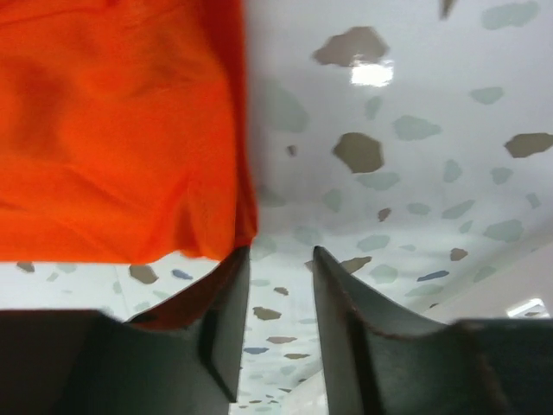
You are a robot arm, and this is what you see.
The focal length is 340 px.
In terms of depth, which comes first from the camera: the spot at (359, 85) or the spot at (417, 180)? the spot at (359, 85)
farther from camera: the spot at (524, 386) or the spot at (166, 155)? the spot at (166, 155)
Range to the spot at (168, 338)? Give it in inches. about 1.9 inches
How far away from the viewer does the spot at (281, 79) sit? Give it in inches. about 4.2 inches
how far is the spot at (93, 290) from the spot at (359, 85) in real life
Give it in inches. about 7.1 inches
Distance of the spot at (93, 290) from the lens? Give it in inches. about 7.6 inches
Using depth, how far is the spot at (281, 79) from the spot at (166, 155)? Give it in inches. about 2.0 inches
